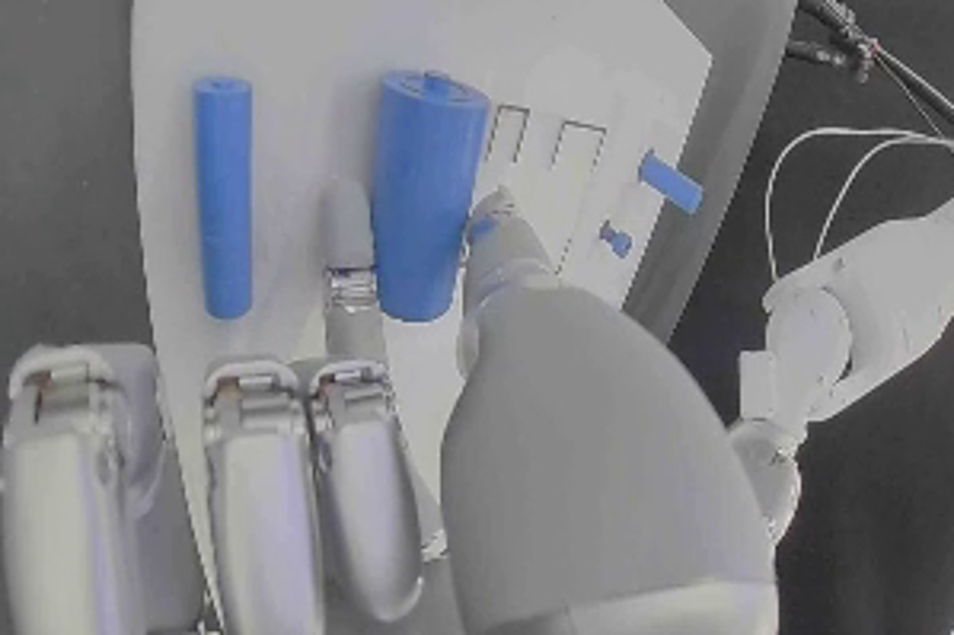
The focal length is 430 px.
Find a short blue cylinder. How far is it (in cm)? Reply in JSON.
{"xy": [425, 193], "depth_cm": 12.1}
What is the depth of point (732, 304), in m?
0.758
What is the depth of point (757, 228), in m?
0.712
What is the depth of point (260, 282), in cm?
13.0
